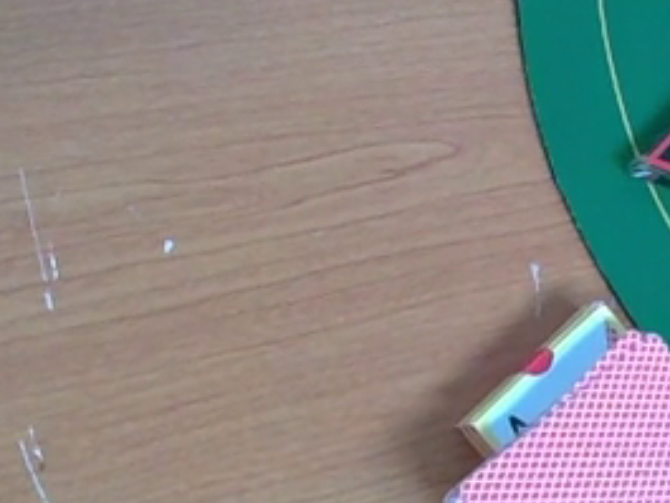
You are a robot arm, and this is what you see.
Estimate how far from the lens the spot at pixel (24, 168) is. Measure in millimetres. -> 339 millimeters
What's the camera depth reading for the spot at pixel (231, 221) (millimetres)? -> 345 millimeters
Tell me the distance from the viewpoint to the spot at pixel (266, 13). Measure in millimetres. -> 364 millimeters
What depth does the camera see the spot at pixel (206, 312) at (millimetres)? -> 338 millimeters
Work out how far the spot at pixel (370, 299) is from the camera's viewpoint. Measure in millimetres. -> 347 millimeters
